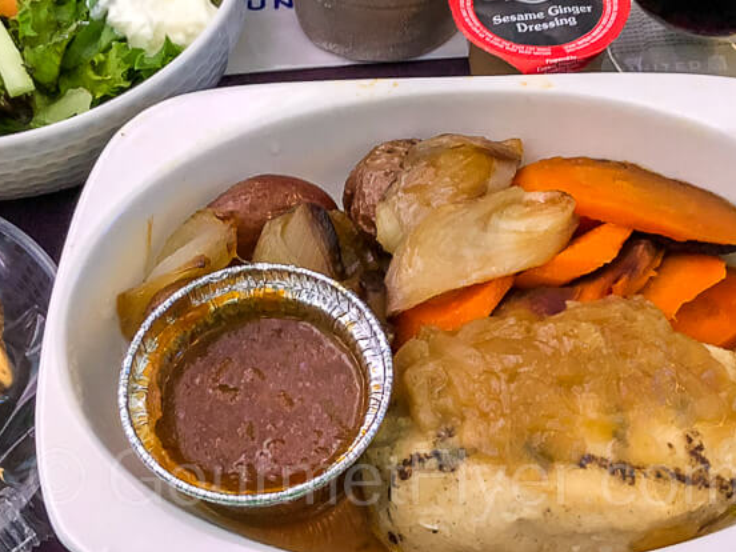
How much farther away does the red foil lid @ x=540, y=6 sit than the foil ramekin @ x=211, y=308?
a. 2.5 inches
b. 1.7 inches
a
How far is the sliced carrot @ x=640, y=200 from where the picture was taken?
a. 4.1 inches
b. 6.2 inches
c. 9.3 inches
d. 14.0 inches
d
Quick one: point x=638, y=466 nearer the lens than the white oval serving dish @ x=550, y=122?
a. Yes
b. No
a
What's the distance from my viewpoint to the browned onion piece @ x=479, y=243?
a. 1.6 inches
b. 13.7 inches
c. 6.6 inches
d. 3.2 inches
b
Depth to point x=616, y=399, please.
a. 2.1 inches
b. 12.5 inches
c. 3.8 inches
d. 6.9 inches
b
Tell me how far into the scene point x=627, y=179 sits, measured from the camera.
a. 27.3 inches
b. 14.2 inches
b
